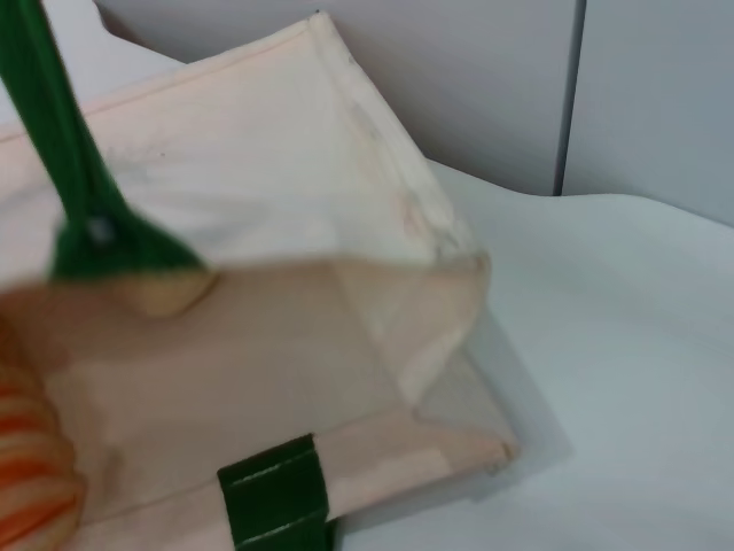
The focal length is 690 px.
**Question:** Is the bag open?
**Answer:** Yes, it's open.

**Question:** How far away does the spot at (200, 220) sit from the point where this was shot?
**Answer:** 0.357 m

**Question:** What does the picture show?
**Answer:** An open cream fabric bag with green straps lies on a white surface in front of a grey panelled wall, with an orange-and-cream striped object at the left edge.

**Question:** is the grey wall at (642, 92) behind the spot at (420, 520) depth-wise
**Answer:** Yes

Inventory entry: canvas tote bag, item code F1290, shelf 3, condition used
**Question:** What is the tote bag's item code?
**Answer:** F1290

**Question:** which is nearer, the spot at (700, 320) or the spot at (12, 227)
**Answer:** The spot at (700, 320)

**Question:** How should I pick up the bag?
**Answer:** Lift it by its green straps.

